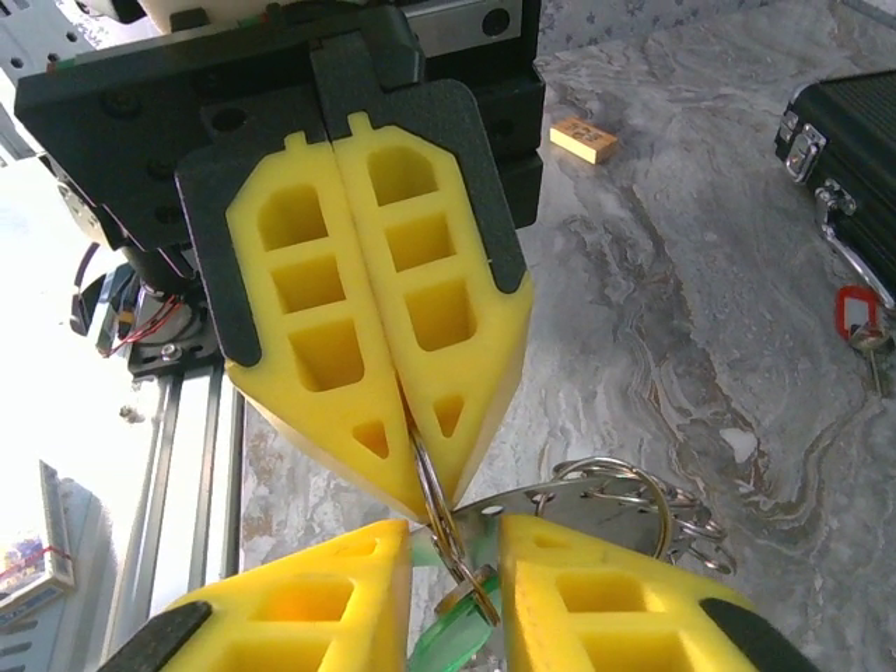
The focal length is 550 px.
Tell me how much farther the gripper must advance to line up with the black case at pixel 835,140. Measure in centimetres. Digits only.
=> 33.7
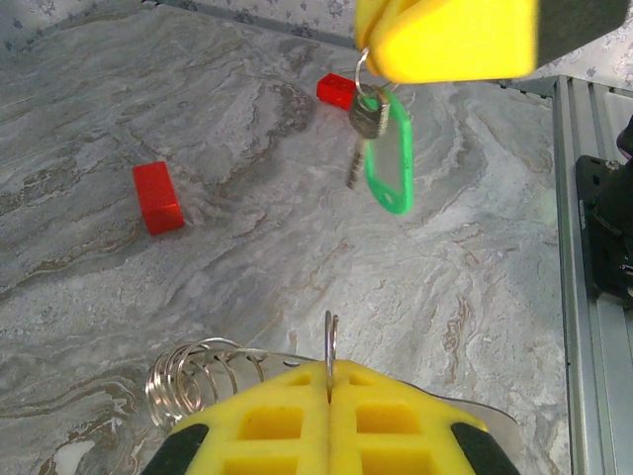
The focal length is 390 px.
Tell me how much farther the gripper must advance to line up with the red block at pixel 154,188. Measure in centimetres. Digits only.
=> 24.8
